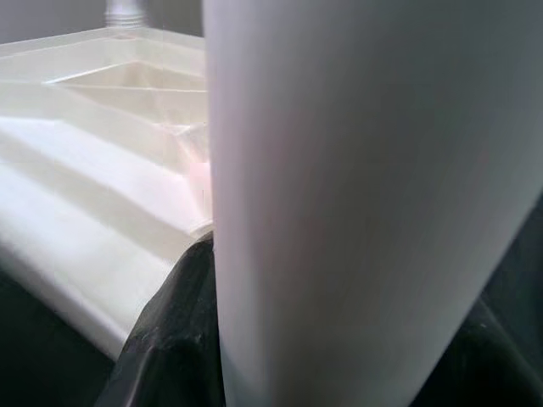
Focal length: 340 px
**Question:** From the camera, how far is the spot at column 363, row 53, in mm? Answer in a sentence.
**Answer:** It's roughly 42 mm from the lens.

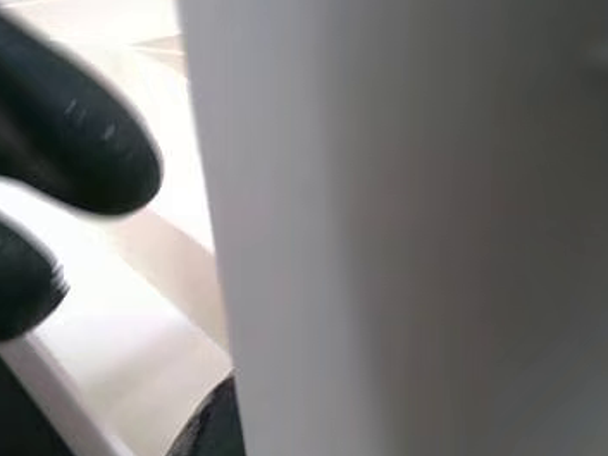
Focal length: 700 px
**Question:** From the camera, how far is the spot at column 192, row 427, in mm? Answer in a sentence.
**Answer:** It's roughly 68 mm from the lens.

